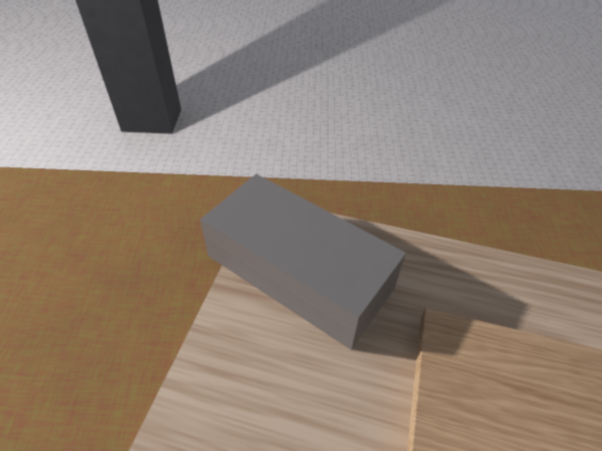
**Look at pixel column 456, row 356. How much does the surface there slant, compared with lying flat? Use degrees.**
0 deg

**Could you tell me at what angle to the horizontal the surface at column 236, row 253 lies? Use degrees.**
90 deg

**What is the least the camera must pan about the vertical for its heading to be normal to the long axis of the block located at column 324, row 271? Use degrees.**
36 deg

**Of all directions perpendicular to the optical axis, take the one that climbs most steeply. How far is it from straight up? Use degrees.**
48 deg

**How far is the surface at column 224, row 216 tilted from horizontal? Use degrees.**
0 deg

